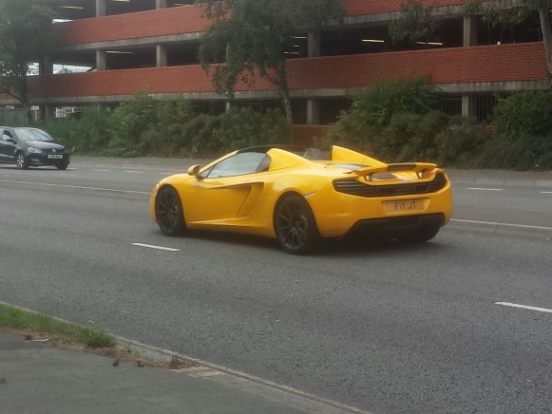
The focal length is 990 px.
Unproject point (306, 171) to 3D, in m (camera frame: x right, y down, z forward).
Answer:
(0.37, -0.43, 11.98)

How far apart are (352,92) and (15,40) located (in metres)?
23.6

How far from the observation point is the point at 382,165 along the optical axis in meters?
11.9

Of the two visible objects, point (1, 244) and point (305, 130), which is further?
point (305, 130)

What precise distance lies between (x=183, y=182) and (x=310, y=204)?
287 centimetres

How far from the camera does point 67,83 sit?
2203 inches

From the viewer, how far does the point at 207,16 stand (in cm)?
3789

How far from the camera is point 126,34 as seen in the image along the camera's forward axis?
50420mm

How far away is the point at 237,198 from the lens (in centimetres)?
1288

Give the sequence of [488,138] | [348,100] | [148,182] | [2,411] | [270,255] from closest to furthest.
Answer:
1. [2,411]
2. [270,255]
3. [148,182]
4. [488,138]
5. [348,100]

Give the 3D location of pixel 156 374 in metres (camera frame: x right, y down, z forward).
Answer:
(-0.77, 1.08, 6.36)

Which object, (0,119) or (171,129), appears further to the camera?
(0,119)

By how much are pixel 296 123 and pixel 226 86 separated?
4.15 metres

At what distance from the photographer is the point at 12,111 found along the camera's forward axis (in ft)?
195

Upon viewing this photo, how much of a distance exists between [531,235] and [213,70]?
3256 centimetres

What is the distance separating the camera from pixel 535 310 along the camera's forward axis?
858 cm

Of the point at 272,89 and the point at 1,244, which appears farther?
the point at 272,89

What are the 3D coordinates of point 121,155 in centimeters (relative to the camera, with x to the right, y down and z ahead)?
(-712, -238, 4559)

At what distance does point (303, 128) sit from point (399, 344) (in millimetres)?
33418

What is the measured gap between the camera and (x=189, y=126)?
1691 inches

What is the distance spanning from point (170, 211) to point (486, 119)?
22.3 meters

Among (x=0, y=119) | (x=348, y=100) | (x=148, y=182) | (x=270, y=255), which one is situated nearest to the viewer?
(x=270, y=255)

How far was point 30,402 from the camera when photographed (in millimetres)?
5578
